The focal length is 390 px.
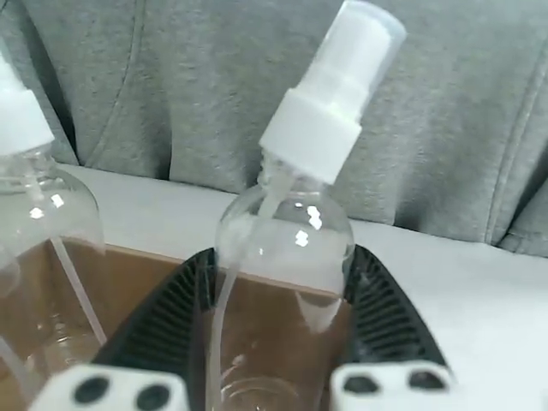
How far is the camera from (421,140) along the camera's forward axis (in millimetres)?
272

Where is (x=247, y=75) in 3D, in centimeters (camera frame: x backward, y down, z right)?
(-28.2, -9.5, -2.6)

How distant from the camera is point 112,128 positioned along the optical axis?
34.5 centimetres

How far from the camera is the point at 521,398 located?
0.192m

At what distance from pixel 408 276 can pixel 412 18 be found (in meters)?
0.166

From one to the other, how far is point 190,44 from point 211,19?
26 mm

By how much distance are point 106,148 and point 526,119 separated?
33.7 cm

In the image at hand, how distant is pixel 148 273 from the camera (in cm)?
17.9

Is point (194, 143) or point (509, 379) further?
point (194, 143)

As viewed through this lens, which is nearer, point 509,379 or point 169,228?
point 509,379

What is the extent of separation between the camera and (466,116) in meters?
0.250

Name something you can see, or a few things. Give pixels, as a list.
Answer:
- gripped bottle [282,248]

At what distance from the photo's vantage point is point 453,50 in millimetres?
226

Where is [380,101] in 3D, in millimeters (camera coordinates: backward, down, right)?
(-259, -70, 66)

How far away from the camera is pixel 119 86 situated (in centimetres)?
31.7

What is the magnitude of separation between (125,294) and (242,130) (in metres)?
0.172

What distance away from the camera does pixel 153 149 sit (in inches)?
13.79
